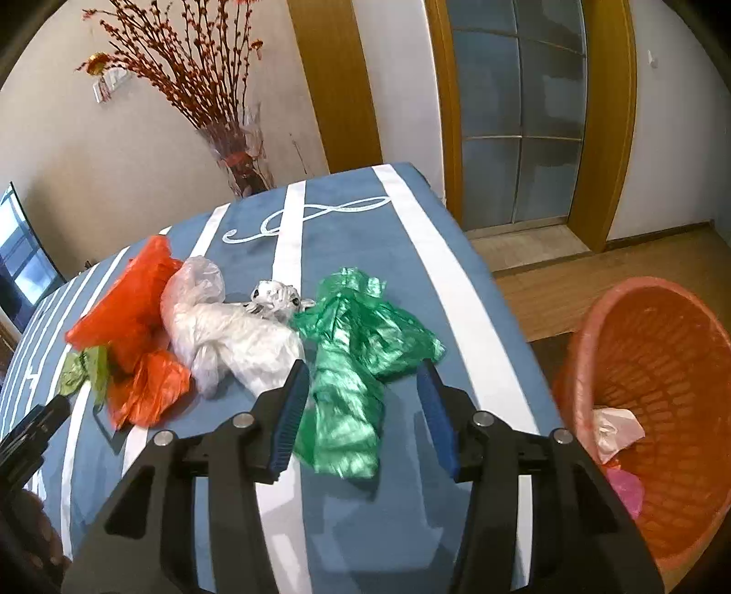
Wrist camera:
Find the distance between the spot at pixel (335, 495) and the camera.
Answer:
11.5cm
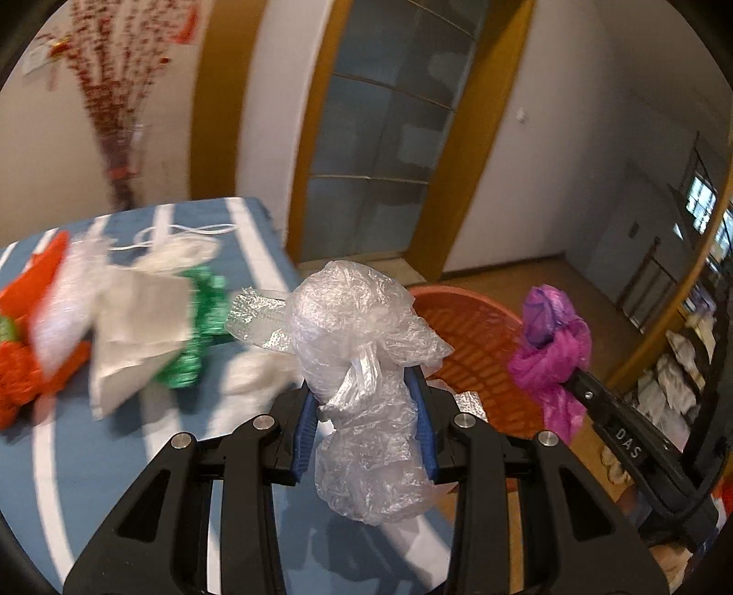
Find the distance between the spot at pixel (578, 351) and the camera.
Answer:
14.7cm
